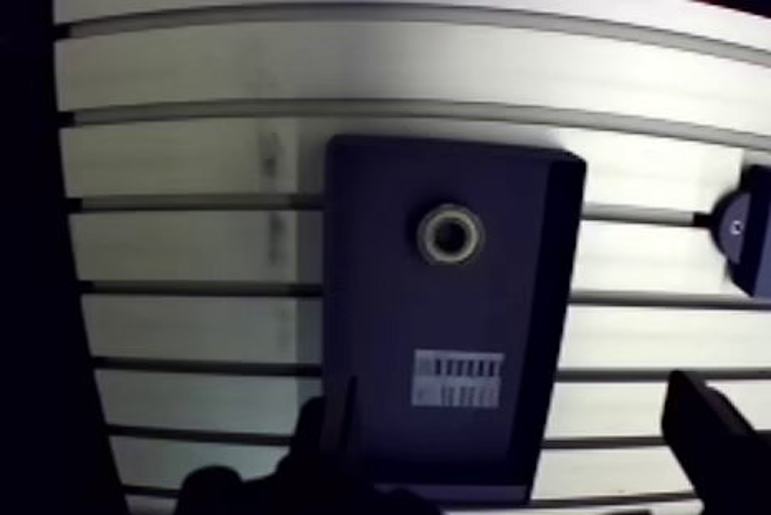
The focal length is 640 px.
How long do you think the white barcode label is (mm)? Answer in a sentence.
My estimate is 51 millimeters.
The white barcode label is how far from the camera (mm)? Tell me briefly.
Looks like 362 millimeters.
